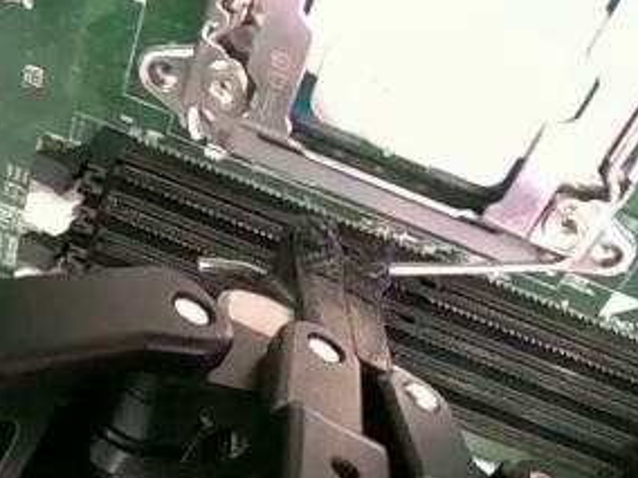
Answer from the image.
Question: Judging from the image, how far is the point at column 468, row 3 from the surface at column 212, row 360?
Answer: approximately 7.8 centimetres

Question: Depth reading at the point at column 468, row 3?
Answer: approximately 15.3 centimetres

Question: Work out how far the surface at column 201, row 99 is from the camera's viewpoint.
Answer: approximately 17.2 centimetres

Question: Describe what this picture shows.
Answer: A dark robotic gripper holds a thin metal lever beside a metal-framed processor socket on a green circuit board, with long black slots running underneath.

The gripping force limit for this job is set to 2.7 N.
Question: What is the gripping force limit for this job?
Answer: The gripping force limit is 2.7 N.

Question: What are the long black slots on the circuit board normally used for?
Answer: They normally hold memory modules.

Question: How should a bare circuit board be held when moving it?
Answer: Hold it by its edges and avoid touching the contacts or components.

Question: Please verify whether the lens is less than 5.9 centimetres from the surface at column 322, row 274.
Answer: no

